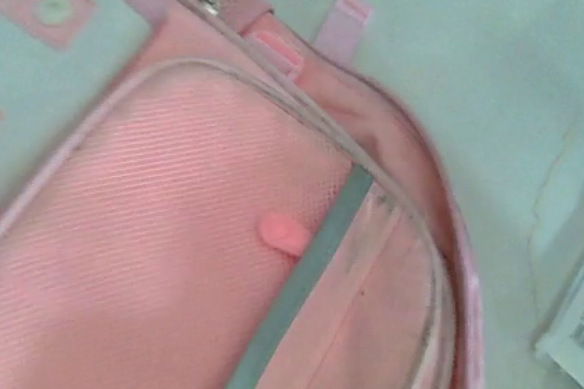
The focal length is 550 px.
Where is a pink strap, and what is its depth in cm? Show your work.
Position in the image: (339, 39)
Edge pixels: (327, 19), (362, 36)
Size in pixels = sqrt((362 - 327)^2 + (36 - 19)^2) = 39 px
Real size: about 2.6 cm
Depth = focal length * real size / size in pixels = 550 * 2.6 / 39 = 36.7 cm
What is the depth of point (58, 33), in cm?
21.6
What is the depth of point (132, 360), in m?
0.185
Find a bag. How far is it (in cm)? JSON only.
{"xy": [133, 226], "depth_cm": 19.4}
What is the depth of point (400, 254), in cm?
21.8
